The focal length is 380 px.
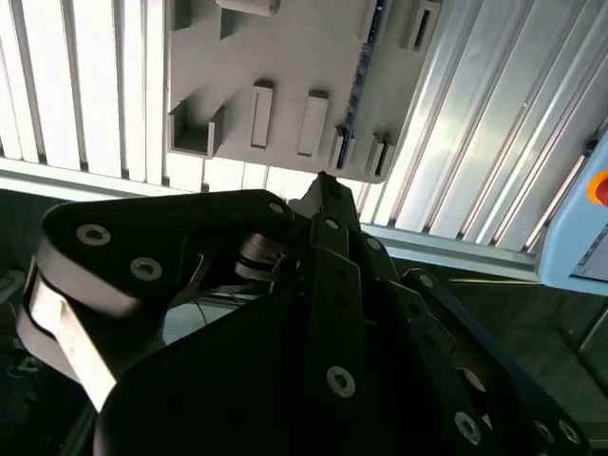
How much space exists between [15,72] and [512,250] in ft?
1.714

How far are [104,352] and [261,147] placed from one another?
286 millimetres

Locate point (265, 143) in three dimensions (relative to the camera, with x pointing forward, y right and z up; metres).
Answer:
(0.341, -0.034, 0.073)

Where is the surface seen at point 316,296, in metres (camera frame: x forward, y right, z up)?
(0.085, 0.003, -0.016)

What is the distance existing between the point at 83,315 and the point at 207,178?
315 mm

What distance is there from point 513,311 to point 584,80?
138.1 centimetres

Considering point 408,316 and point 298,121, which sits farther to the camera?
point 298,121

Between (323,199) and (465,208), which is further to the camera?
(465,208)

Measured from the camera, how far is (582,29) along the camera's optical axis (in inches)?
11.94

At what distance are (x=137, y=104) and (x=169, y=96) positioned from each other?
0.104 ft

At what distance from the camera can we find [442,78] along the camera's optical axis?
0.324m

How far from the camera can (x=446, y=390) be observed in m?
0.074

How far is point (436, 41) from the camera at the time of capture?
1.009ft

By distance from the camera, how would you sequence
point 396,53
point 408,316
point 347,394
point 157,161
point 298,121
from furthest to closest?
point 157,161
point 298,121
point 396,53
point 408,316
point 347,394

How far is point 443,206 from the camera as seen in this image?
0.393 m

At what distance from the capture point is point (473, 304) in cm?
145.5

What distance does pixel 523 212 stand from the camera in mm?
396

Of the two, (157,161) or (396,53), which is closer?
(396,53)

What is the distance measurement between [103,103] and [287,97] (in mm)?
167

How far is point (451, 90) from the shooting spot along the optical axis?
0.329 metres

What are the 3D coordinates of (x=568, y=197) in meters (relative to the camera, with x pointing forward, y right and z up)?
(0.355, 0.253, 0.027)

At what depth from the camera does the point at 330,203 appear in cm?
14.9

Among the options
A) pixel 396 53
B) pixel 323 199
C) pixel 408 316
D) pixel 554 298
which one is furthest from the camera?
pixel 554 298
